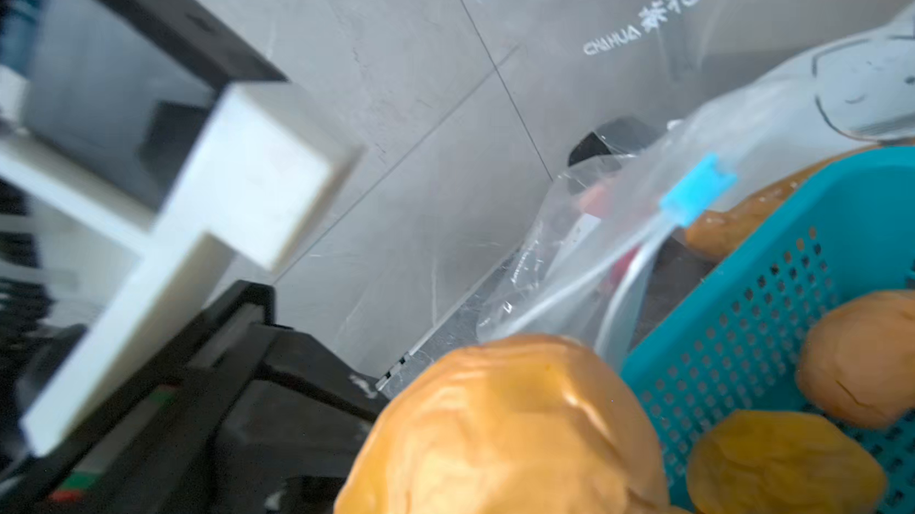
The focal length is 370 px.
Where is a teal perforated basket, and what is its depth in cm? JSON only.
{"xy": [901, 218], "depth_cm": 20.4}
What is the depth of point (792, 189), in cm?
23.1
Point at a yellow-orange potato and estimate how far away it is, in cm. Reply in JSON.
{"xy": [503, 498], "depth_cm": 6.2}
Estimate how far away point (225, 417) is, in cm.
9.7
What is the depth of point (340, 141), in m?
0.080
